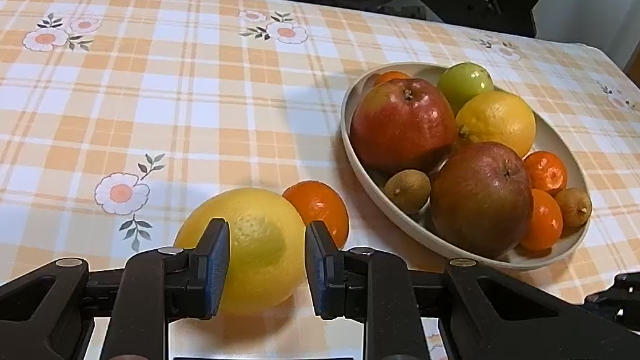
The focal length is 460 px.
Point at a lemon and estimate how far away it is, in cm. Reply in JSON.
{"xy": [265, 273], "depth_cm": 18.2}
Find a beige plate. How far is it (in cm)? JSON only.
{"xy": [546, 139], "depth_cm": 32.4}
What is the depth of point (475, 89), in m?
0.320
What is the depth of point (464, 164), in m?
0.233
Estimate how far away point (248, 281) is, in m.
0.179
